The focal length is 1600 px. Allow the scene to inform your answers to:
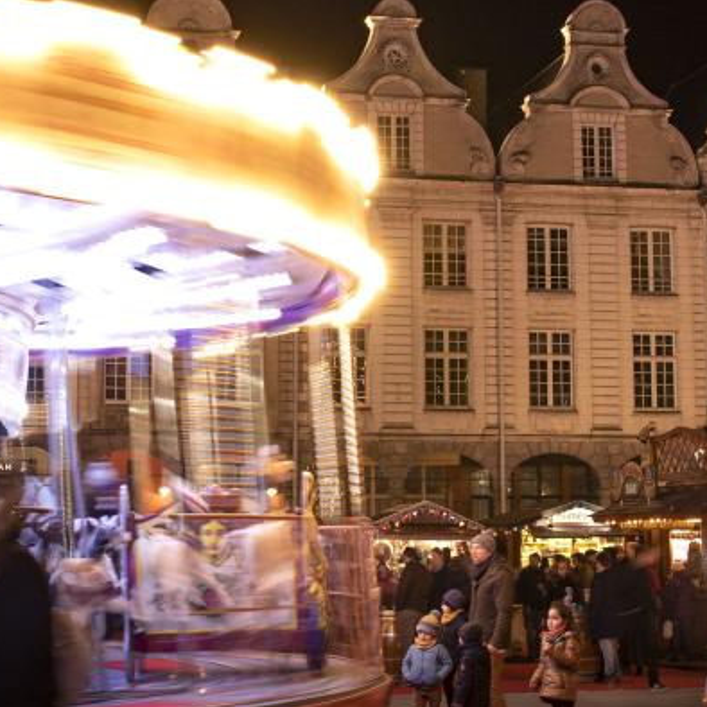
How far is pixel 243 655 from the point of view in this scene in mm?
11909

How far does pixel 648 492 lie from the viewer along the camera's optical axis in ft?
102

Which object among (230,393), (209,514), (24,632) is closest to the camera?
(24,632)

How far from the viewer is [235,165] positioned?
9380 millimetres

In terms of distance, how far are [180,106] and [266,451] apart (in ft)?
15.3

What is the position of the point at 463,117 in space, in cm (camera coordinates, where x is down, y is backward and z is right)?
(-625, -4224, 292)

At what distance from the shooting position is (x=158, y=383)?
562 inches

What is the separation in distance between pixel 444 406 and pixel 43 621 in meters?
35.5

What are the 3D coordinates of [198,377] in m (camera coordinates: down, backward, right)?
(0.27, -17.70, -1.71)

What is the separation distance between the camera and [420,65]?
139ft

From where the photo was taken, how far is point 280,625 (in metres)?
11.7

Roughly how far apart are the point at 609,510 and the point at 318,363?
1786 centimetres

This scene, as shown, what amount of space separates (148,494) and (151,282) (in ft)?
6.45

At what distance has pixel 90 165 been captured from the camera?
339 inches

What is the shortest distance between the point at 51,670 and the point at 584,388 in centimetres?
3688

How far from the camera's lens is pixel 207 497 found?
41.1ft

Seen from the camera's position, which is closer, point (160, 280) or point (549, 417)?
point (160, 280)

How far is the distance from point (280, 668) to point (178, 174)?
4.12 meters

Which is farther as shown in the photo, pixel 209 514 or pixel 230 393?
pixel 230 393

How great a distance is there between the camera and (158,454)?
49.8 feet

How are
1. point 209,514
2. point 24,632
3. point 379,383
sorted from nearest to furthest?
point 24,632
point 209,514
point 379,383

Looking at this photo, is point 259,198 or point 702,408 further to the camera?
point 702,408

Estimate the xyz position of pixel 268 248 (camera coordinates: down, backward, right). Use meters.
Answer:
(-0.73, -11.07, -0.59)
